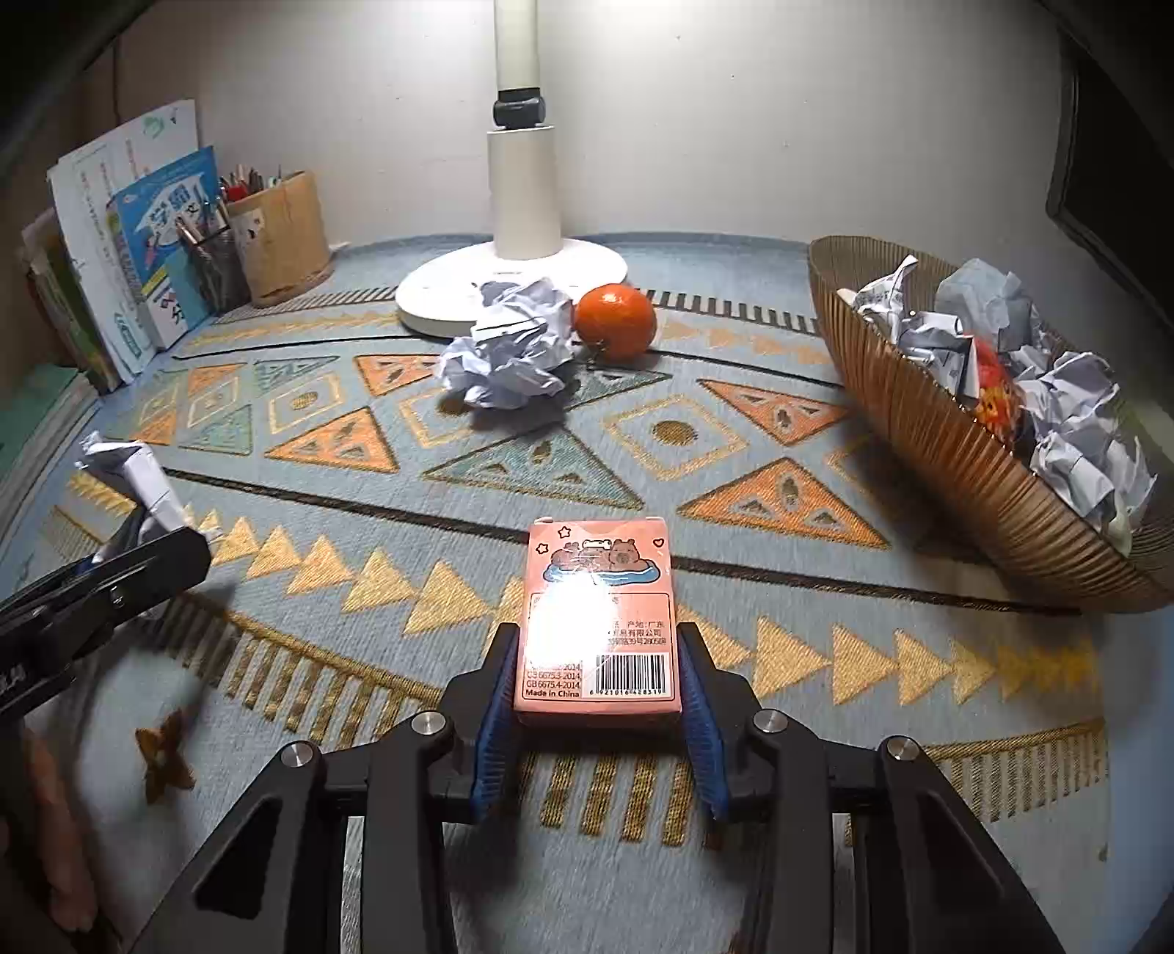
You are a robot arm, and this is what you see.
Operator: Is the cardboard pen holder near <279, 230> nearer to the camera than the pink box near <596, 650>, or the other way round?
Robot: the pink box
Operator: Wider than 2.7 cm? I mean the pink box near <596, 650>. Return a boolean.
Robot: true
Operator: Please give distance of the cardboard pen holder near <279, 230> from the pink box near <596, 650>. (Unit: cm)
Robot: Roughly 43.7 cm.
